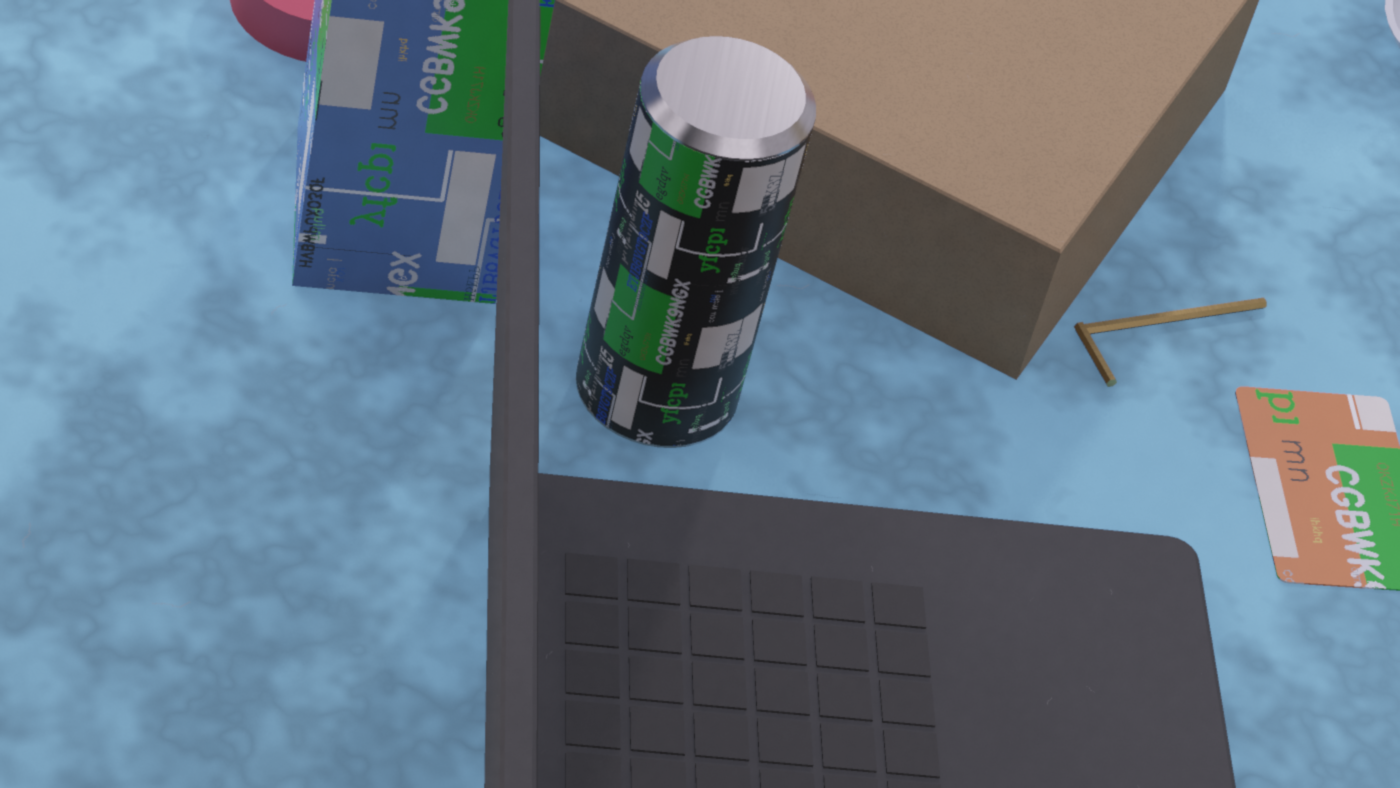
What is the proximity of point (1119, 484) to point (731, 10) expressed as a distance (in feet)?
0.67

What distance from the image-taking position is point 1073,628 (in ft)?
3.67

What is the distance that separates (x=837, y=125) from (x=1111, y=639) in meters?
0.19

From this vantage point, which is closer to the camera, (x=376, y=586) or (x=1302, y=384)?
(x=376, y=586)

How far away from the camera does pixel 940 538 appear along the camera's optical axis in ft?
3.72

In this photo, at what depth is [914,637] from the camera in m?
1.10

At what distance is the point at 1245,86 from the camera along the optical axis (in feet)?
4.38

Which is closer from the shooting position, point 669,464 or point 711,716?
point 711,716

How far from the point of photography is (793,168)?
1.08m

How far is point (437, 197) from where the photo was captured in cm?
115.0

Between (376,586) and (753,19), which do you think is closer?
(376,586)

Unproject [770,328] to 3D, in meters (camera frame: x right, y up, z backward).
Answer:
(0.023, 0.022, -1.202)

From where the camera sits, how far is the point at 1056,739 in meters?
1.09

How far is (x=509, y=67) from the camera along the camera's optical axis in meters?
0.95

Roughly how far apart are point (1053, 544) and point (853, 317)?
0.12 meters

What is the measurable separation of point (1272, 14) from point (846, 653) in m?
0.39

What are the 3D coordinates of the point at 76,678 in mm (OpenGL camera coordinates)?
(-180, -82, -1052)
